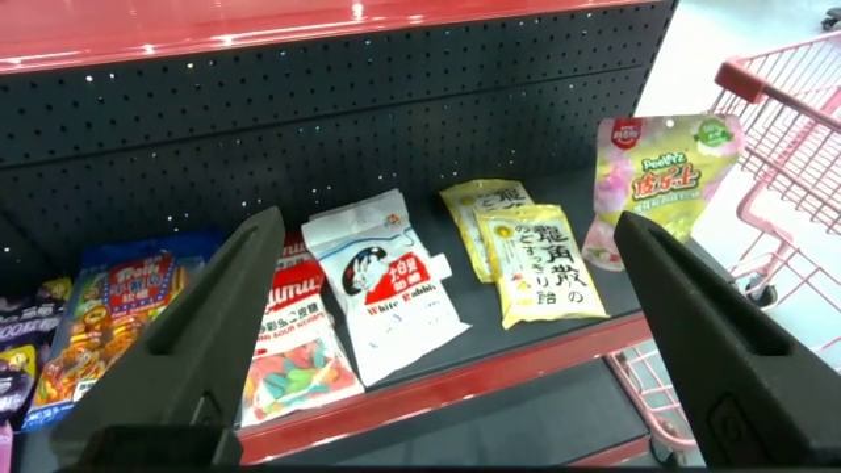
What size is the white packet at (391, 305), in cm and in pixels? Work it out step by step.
True size: about 21.5 cm
Edge pixels: (344, 210), (418, 358)
Size in pixels = sqrt((418 - 344)^2 + (358 - 210)^2) = 165 px
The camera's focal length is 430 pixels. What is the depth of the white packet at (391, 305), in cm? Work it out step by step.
Distance from the camera = focal length * true size / size in pixels = 430 * 21.5 / 165 = 56.0 cm
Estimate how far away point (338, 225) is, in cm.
56.0
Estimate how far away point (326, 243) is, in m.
0.551
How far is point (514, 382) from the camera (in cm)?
52.9
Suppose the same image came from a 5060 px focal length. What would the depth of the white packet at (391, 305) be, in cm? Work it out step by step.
Distance from the camera = focal length * true size / size in pixels = 5060 * 21.5 / 165 = 659.3 cm
